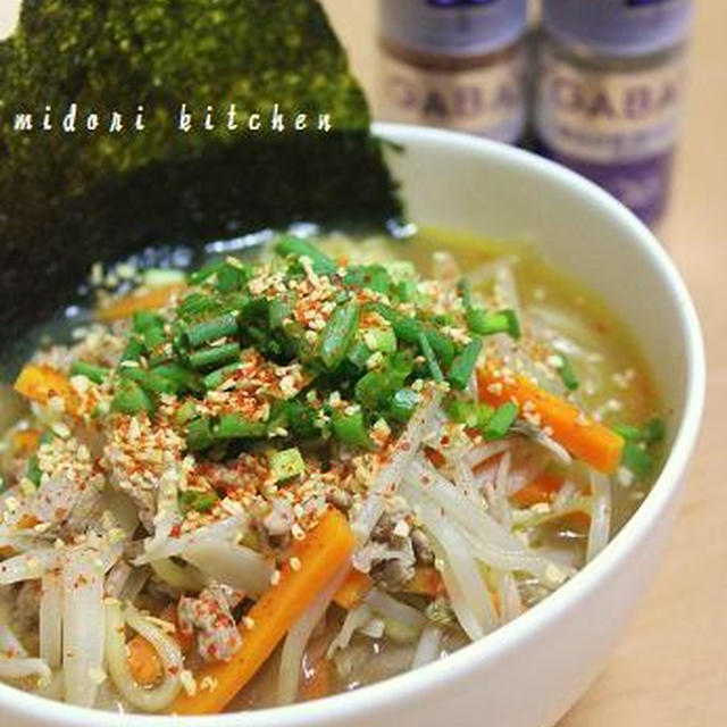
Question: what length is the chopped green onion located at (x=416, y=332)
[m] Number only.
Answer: 0.019

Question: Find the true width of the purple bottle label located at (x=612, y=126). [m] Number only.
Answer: 0.042

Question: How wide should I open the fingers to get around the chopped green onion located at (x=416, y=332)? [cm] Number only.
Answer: 0.4

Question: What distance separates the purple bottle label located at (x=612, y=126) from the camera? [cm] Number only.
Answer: 57.6

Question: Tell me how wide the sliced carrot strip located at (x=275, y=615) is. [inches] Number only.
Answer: 0.3

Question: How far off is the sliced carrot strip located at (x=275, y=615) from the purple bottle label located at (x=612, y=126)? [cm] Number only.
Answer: 24.2

